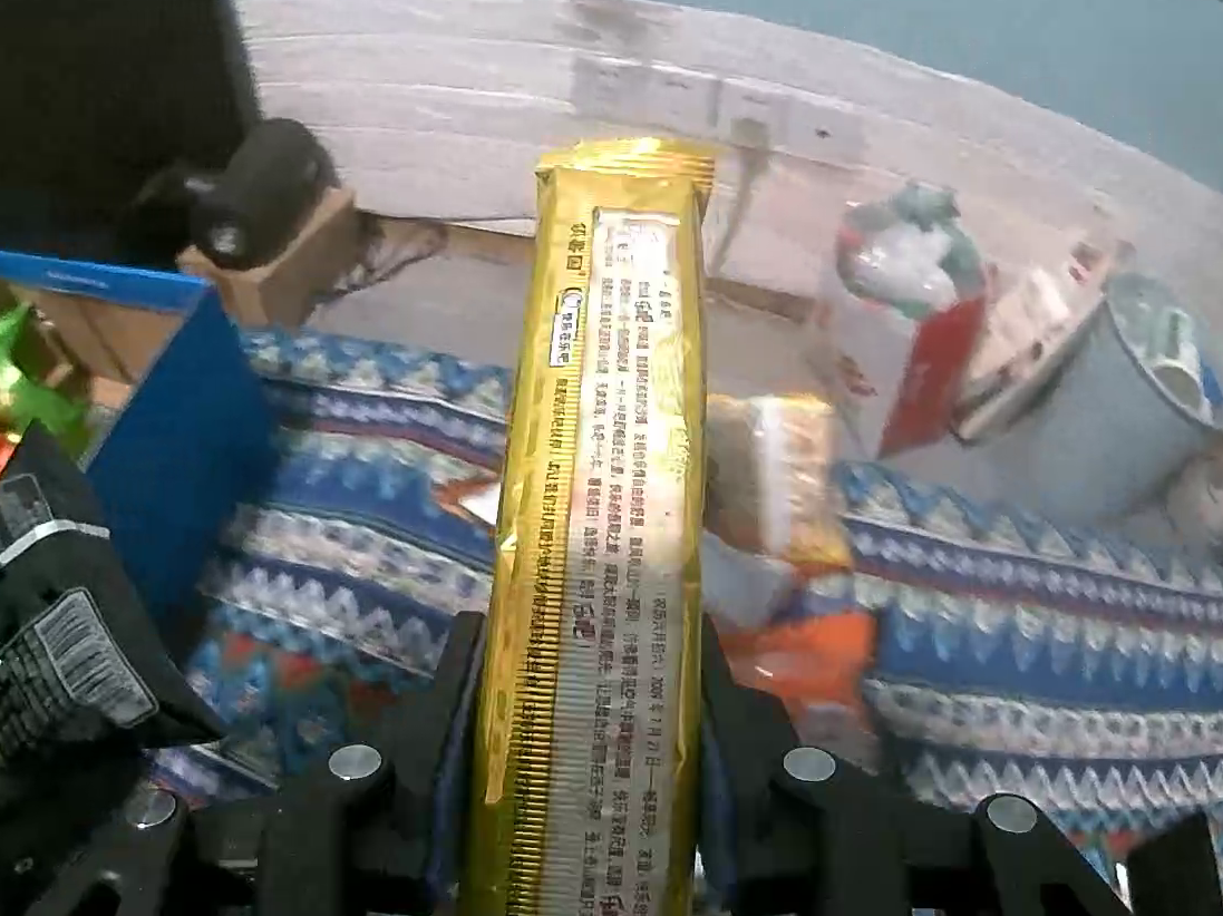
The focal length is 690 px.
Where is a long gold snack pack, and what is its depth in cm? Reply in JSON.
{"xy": [553, 715], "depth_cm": 8.6}
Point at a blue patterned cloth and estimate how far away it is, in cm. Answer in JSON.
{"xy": [1104, 680], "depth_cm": 28.6}
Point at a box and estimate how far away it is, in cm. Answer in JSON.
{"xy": [187, 444], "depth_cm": 28.1}
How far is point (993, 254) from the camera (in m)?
0.718
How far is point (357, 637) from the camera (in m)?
0.284
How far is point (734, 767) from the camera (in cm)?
7.8
